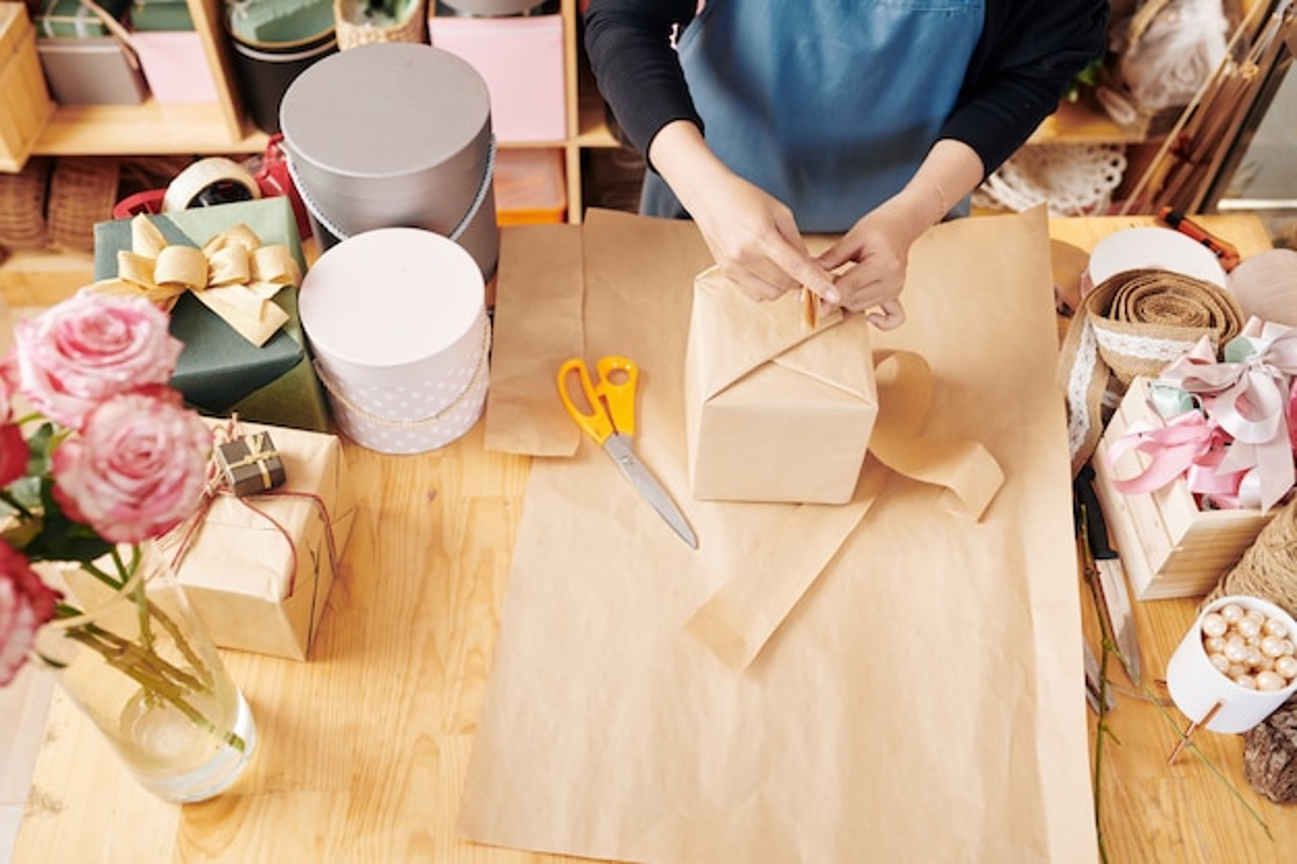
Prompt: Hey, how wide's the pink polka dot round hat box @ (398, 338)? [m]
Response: ~0.17m.

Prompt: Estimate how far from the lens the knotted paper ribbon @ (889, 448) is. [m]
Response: ~1.66m.

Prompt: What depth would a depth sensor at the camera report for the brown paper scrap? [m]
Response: ~1.74m.

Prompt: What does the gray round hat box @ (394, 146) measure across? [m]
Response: ~0.23m.

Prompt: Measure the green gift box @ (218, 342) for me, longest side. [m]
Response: ~0.23m.

